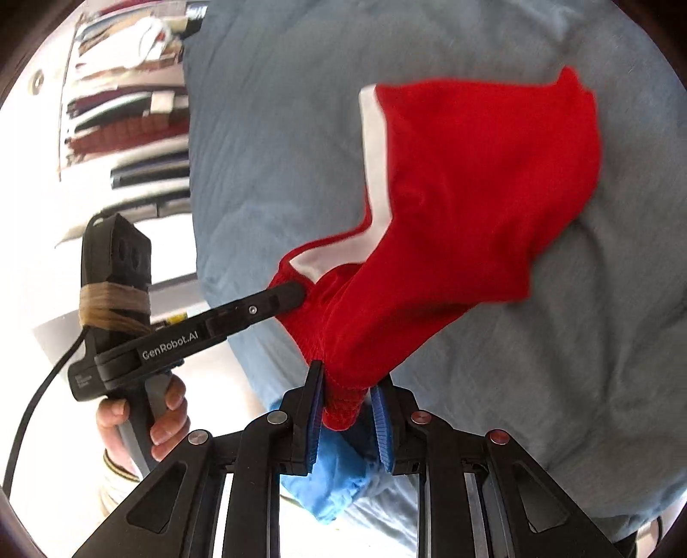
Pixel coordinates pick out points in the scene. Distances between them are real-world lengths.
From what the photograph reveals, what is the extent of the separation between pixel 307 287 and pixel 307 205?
0.587ft

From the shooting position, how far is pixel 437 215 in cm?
15.4

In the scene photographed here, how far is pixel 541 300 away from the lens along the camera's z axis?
12.4 cm

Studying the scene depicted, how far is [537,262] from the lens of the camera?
121 millimetres

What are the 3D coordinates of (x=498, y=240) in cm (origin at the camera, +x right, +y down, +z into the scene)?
(8.1, -3.0, 12.5)

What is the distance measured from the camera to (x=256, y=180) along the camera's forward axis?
1.333 ft

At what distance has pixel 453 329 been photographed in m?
0.192

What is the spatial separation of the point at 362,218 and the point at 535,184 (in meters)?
0.163

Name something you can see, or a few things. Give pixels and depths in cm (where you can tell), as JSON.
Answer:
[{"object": "pants", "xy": [472, 193], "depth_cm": 13.5}, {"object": "blue cloth", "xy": [339, 485]}, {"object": "bed sheet", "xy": [580, 386]}]

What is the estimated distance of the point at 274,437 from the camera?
7.2 cm

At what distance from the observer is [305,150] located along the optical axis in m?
0.280

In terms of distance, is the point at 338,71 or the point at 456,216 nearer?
the point at 456,216

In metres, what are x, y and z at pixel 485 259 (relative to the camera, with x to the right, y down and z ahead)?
(0.075, -0.020, 0.129)

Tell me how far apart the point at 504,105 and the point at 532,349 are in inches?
5.82

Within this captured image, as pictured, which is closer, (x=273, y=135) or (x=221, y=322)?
(x=221, y=322)

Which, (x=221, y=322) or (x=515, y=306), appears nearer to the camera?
(x=221, y=322)

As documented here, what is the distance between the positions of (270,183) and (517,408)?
0.411 meters

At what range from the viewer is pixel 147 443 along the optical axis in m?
0.112
